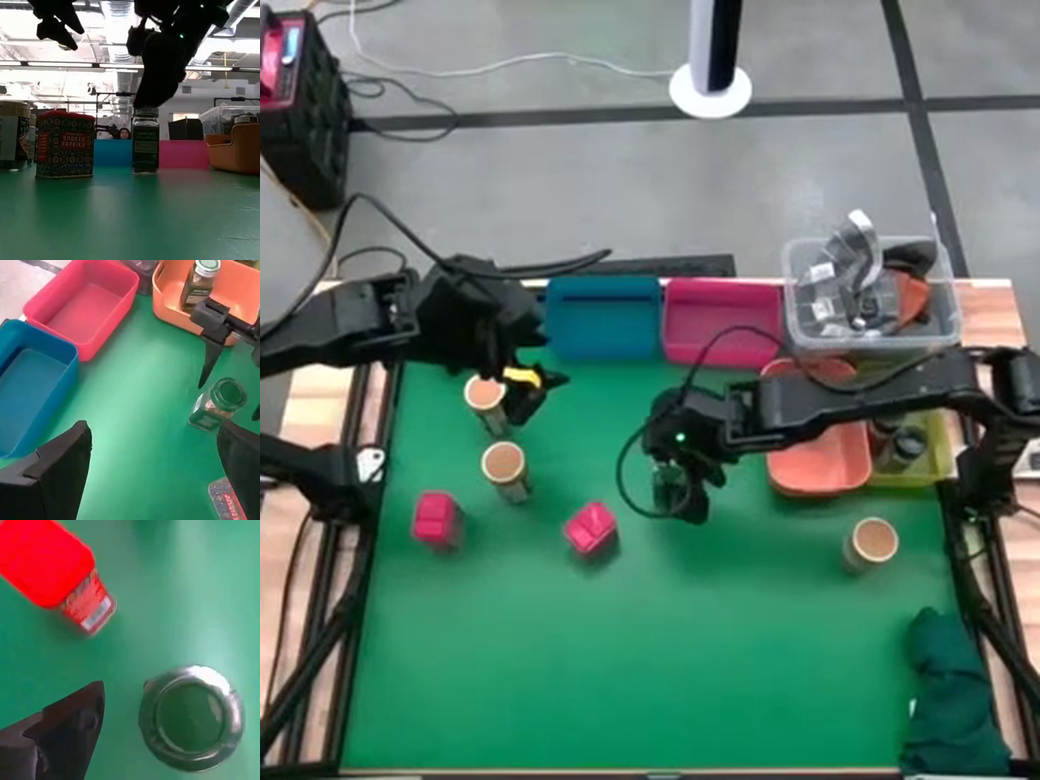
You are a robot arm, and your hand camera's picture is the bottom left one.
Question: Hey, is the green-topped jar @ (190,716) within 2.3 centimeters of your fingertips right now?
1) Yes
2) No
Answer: 1)

